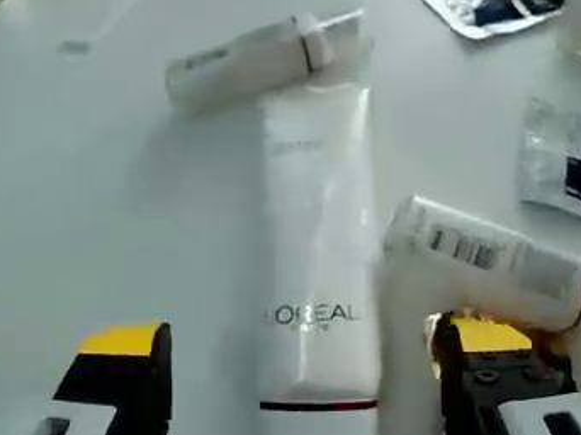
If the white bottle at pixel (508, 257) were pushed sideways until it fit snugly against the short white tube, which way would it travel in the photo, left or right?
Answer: Left
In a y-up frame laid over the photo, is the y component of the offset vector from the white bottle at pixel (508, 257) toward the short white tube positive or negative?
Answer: Positive
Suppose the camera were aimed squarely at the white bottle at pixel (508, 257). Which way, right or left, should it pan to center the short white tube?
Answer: Left
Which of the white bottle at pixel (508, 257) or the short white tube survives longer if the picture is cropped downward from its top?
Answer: The white bottle
